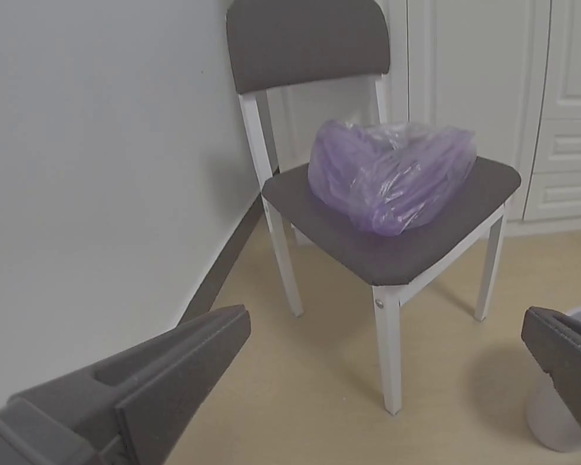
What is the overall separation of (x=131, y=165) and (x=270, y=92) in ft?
1.340

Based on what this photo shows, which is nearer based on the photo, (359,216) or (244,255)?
(359,216)

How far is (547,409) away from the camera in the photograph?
37.8 cm

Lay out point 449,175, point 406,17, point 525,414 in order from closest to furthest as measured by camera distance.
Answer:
point 449,175 → point 525,414 → point 406,17

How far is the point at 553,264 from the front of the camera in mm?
736

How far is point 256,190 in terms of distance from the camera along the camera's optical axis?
1.300m

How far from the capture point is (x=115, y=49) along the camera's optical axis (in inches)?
21.76

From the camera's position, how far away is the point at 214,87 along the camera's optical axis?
3.088ft

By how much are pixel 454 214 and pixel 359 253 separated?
156mm

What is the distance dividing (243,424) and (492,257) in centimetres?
65.3

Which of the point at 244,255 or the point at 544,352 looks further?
the point at 244,255

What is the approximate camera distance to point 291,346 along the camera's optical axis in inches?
31.43

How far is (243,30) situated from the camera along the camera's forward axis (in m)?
0.467

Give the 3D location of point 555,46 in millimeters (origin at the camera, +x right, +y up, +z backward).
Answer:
(676, 469, -490)

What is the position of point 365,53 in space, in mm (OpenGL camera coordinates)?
(149, 395, -585)

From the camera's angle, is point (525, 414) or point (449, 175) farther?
point (525, 414)

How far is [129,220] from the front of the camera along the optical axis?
67.0 cm

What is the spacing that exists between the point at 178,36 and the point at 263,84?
417 millimetres

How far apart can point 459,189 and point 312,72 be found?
0.365m

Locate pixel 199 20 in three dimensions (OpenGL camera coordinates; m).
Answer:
(-0.314, 0.606, -0.796)

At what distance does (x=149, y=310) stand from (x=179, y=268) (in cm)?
14.4

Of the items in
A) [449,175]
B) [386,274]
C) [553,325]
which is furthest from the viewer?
[449,175]

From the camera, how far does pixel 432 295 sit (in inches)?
31.86
